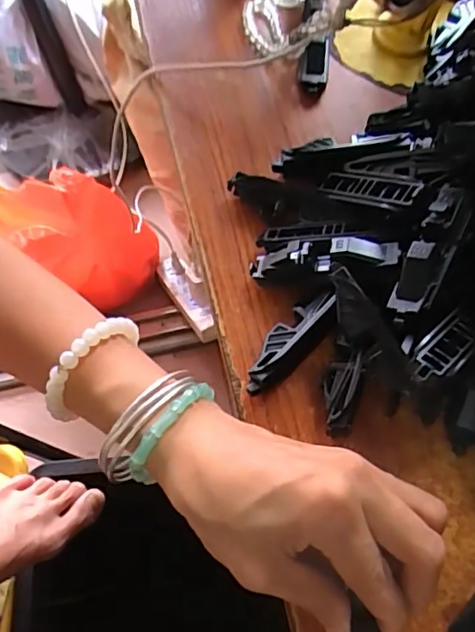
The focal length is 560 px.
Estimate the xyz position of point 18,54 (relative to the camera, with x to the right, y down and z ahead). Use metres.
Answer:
(-0.383, -0.452, 1.073)

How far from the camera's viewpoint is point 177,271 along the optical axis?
0.98 metres

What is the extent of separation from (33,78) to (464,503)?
3.602 ft

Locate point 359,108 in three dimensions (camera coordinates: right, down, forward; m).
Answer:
(0.080, -0.133, 0.382)

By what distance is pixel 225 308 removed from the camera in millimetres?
310

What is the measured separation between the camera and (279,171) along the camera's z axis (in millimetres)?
346

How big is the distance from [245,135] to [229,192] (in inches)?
2.10

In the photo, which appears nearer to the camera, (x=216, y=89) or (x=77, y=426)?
(x=216, y=89)

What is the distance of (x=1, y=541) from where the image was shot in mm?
430

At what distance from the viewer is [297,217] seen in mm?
323

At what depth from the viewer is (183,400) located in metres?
0.24

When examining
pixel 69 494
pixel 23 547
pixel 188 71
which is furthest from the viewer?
pixel 69 494

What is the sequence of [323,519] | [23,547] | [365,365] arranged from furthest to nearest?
[23,547], [365,365], [323,519]

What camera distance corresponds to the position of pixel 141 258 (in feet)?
3.17

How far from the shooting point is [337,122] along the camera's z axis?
38.5 cm

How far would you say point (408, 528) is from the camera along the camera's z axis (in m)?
0.21

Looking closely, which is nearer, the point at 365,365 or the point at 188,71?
the point at 365,365

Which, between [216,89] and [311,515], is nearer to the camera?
[311,515]

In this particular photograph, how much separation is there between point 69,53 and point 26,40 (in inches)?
2.89

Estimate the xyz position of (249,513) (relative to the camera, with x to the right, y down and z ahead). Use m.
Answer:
(0.004, 0.075, 0.204)

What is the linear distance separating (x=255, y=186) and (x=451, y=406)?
6.41 inches

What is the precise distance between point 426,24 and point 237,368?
26.7cm

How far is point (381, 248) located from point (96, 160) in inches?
35.25
